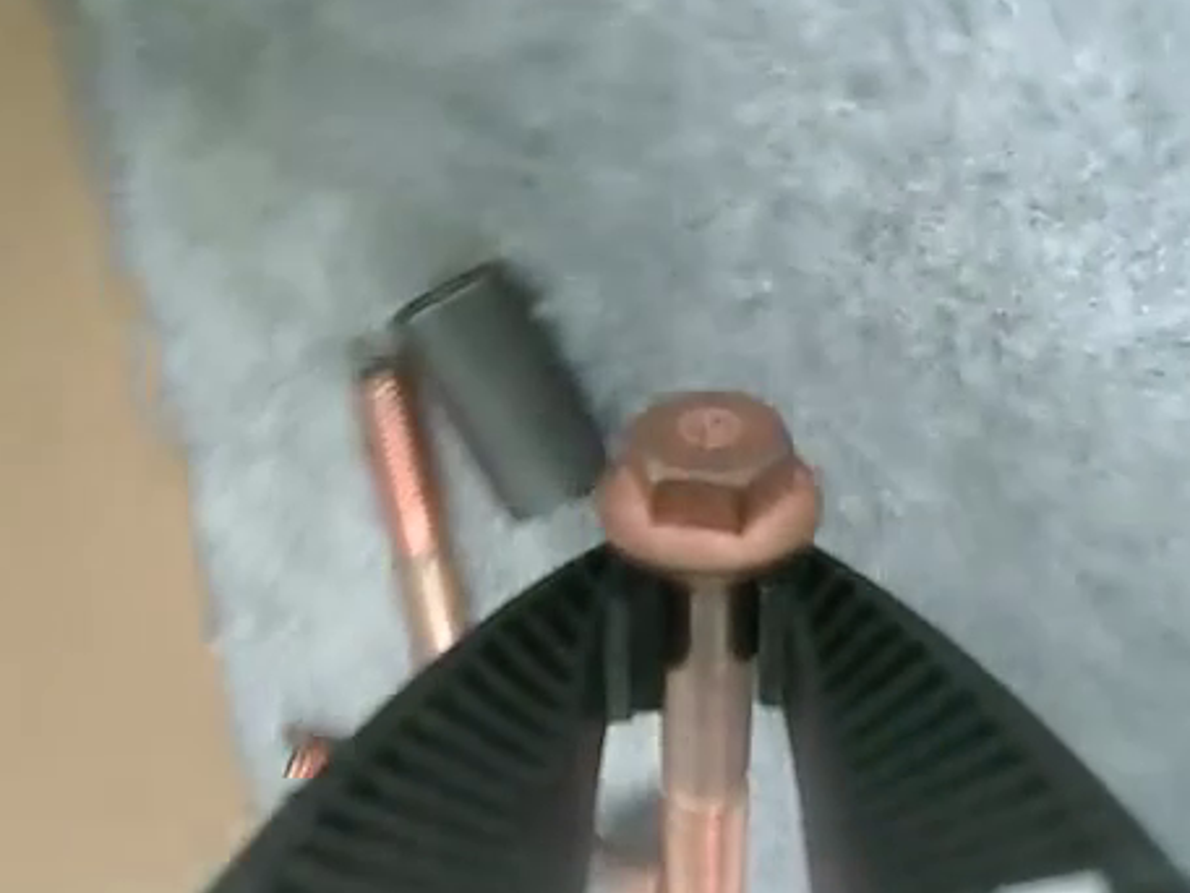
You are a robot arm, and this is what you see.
**closest to cam between the copper bolt and the black sleeve?**
Looks like the copper bolt.

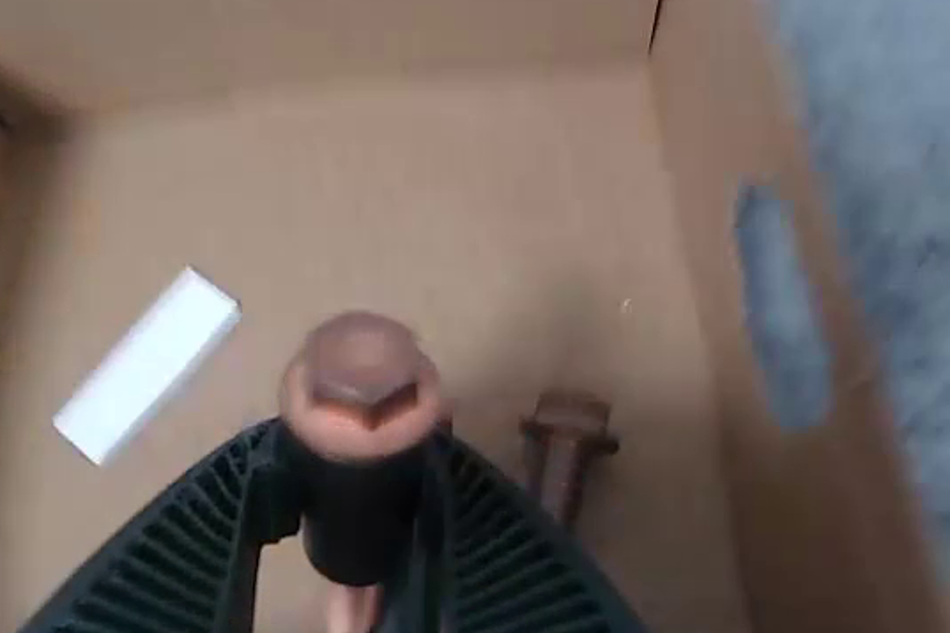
**closest to cam between the white slip and the dark sleeve?**
Looks like the dark sleeve.

